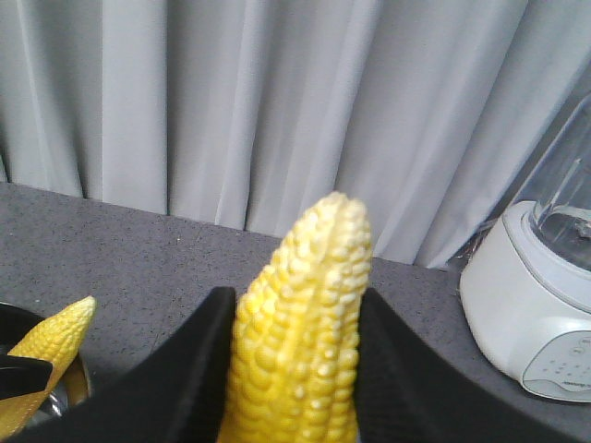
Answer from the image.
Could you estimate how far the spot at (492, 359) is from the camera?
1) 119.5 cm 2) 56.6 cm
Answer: 2
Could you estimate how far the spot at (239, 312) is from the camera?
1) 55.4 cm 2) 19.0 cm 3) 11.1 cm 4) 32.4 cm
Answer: 3
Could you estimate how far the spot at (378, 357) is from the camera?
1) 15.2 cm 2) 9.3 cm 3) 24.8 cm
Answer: 2
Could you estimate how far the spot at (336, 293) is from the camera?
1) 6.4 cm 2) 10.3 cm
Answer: 2
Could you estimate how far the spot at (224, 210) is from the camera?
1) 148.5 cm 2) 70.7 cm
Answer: 2
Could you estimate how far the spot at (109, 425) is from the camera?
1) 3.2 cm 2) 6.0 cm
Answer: 2
